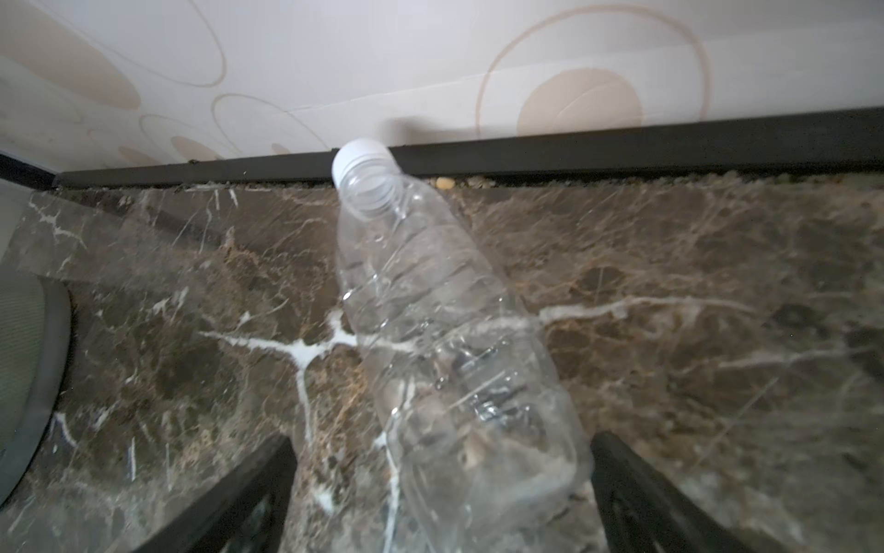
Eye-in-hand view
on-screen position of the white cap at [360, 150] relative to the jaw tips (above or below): Above.
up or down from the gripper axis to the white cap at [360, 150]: Up.
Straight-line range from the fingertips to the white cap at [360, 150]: 129 millimeters.
